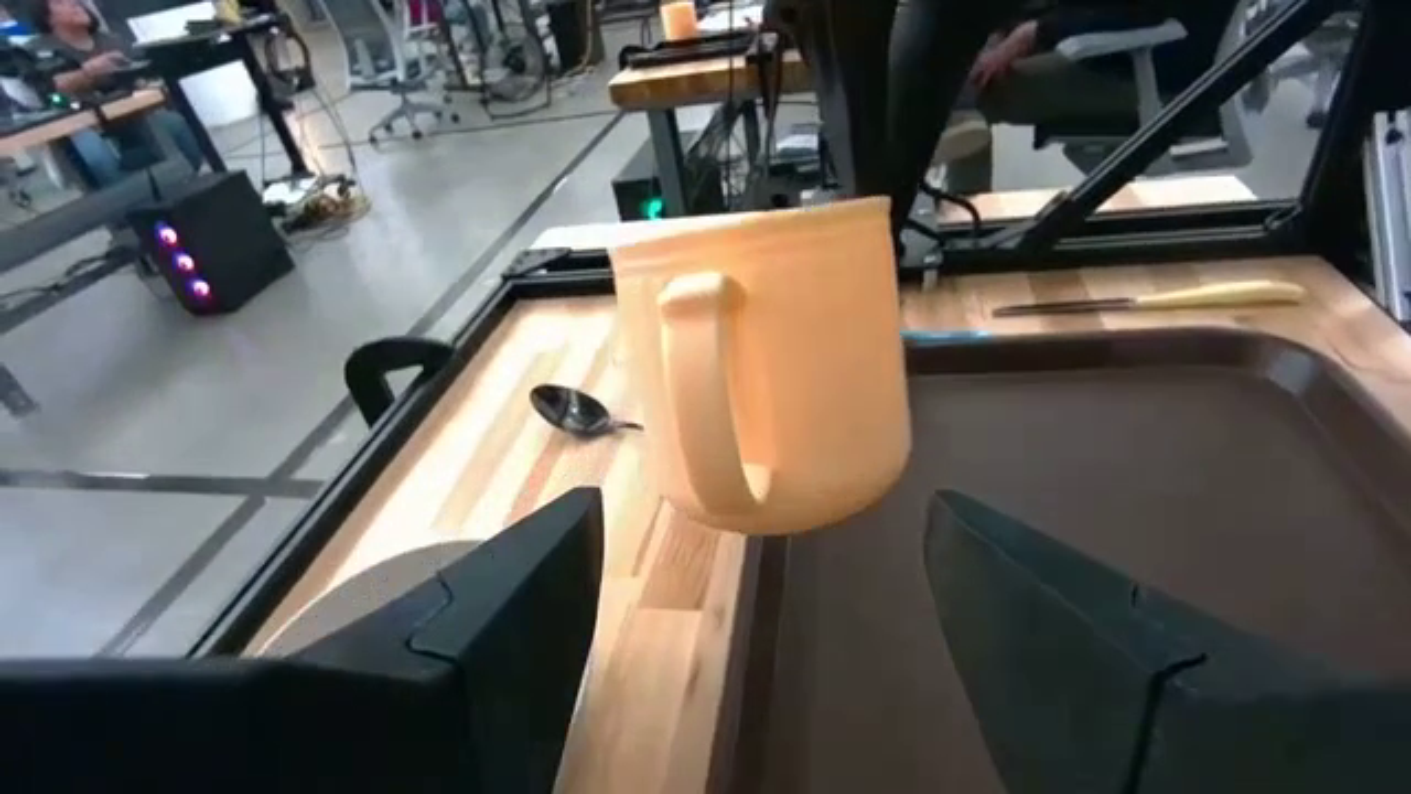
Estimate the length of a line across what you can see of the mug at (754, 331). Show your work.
Physical size ≈ 8.7 cm
Edges: (742, 214), (777, 534)
Apparent size = √((777 - 742)² + (534 - 214)²) = 322 px
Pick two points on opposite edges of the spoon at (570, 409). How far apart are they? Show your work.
Physical size ≈ 7.1 cm
Edges: (532, 391), (613, 431)
Apparent size = √((613 - 532)² + (431 - 391)²) = 90 px
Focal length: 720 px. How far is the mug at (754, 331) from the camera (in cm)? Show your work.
Distance = focal length · physical size / apparent size = 720 · 8.7 / 322 = 19.5 cm
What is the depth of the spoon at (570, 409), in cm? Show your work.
Distance = focal length · physical size / apparent size = 720 · 7.1 / 90 = 56.8 cm
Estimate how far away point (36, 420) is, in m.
2.680
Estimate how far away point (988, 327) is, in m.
0.568
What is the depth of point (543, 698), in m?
0.081
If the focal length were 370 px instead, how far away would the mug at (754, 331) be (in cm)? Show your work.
Distance = focal length · physical size / apparent size = 370 · 8.7 / 322 = 10.0 cm
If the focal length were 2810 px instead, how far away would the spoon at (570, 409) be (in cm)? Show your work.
Distance = focal length · physical size / apparent size = 2810 · 7.1 / 90 = 221.7 cm
